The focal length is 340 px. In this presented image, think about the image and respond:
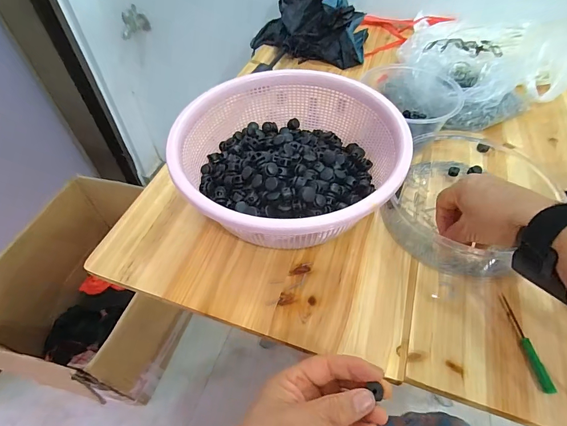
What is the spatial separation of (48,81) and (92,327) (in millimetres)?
808

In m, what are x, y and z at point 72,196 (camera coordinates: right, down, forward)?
(-0.640, -0.049, 1.026)

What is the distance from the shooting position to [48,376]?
3.539ft

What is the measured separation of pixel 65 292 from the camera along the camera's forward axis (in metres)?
1.084

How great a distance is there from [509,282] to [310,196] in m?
0.249

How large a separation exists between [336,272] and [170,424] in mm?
890

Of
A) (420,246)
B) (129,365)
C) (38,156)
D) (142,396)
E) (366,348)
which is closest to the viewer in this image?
(366,348)

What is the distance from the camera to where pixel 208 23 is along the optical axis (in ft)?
4.077

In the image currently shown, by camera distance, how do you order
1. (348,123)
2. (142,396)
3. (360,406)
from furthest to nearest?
(142,396)
(348,123)
(360,406)

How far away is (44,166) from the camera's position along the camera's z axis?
1261 mm

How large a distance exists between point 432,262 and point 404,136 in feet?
0.495

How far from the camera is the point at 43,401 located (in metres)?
1.056

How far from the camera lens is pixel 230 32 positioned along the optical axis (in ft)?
4.163

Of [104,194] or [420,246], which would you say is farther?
[104,194]

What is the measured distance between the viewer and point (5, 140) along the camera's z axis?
1.088 metres

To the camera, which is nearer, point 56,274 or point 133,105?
point 56,274

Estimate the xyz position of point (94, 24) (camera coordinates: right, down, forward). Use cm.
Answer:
(-58.3, -58.3, 104.7)

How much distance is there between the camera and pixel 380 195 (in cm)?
33.9

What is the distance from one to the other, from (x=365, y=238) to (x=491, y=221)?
0.154 metres

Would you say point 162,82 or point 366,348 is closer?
point 366,348

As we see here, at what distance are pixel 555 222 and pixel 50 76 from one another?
4.263 ft

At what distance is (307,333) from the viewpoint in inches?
13.90

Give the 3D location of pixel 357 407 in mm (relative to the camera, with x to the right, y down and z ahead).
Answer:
(54, 140, 244)
